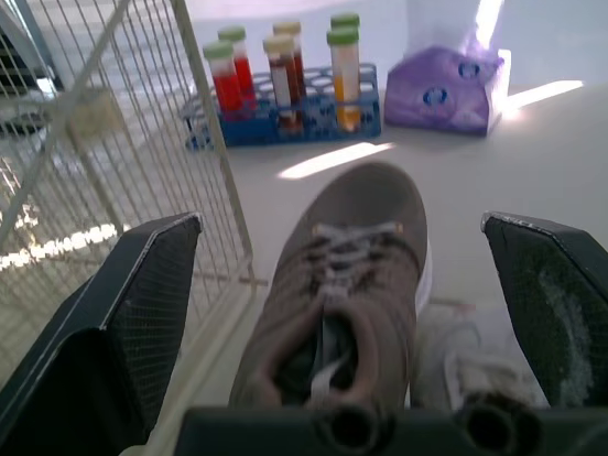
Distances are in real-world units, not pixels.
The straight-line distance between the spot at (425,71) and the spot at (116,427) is 47.3 cm.
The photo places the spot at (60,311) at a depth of 6.3 cm.
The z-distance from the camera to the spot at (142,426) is 6.9 cm.
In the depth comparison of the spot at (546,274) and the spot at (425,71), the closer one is the spot at (546,274).
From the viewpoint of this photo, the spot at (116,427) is 6.5 cm away.
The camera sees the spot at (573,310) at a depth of 6.9 cm.
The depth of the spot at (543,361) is 7.8 cm.
